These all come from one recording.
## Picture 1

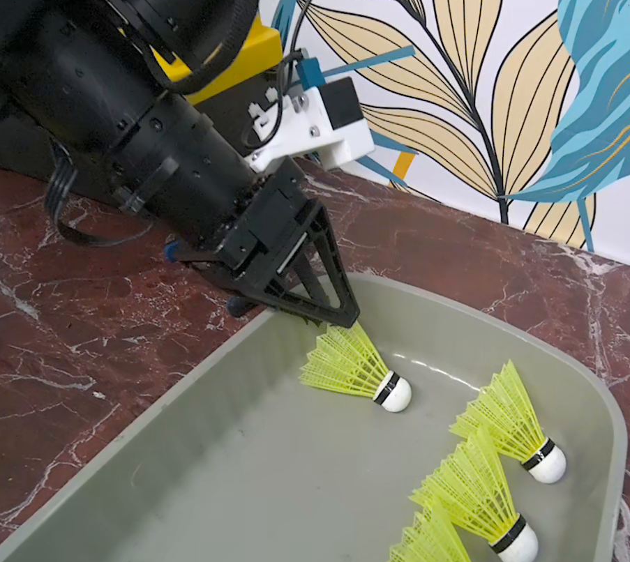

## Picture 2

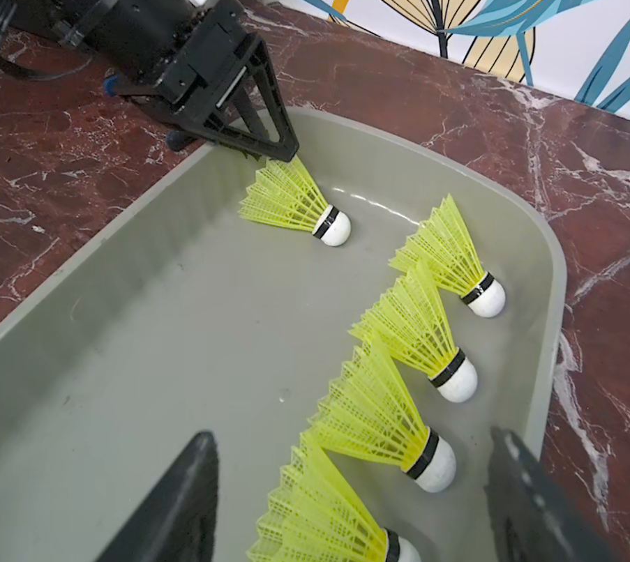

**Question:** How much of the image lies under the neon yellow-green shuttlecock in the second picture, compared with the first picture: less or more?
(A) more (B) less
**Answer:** A

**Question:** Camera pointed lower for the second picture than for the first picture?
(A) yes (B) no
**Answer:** A

